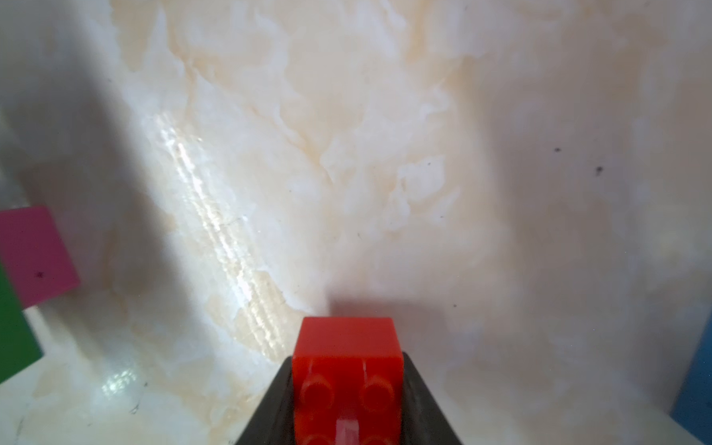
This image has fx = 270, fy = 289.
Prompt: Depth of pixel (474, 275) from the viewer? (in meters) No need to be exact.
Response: 0.11 m

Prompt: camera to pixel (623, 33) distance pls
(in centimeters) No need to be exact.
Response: 9 cm

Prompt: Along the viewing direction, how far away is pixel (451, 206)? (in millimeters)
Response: 101 mm

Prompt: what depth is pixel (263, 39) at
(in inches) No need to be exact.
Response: 4 in

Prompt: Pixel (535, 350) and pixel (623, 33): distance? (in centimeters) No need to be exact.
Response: 11 cm

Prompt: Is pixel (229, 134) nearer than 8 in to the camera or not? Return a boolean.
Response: true

